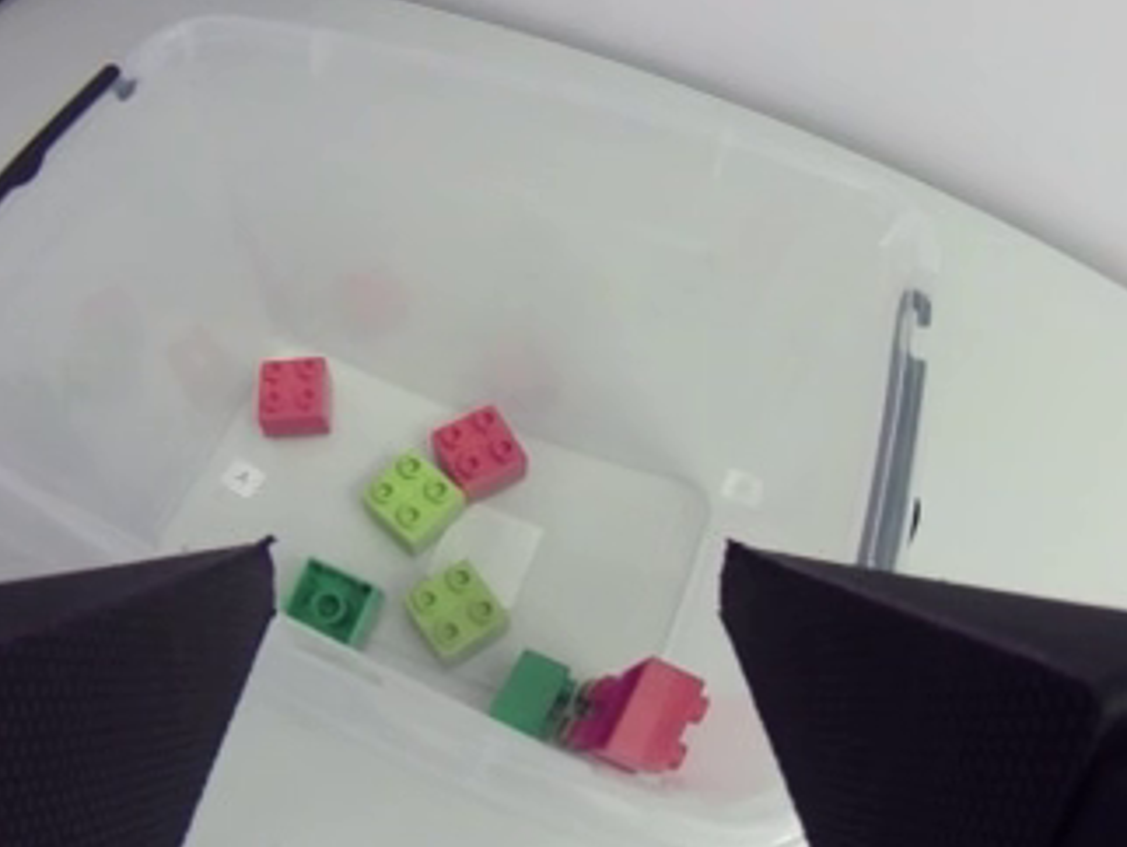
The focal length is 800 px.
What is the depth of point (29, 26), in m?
0.606
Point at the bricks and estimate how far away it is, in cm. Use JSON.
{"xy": [414, 495], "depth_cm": 33.2}
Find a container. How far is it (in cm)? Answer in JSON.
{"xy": [470, 85], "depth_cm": 24.5}
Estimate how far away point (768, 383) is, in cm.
28.4
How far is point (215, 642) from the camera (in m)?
0.088
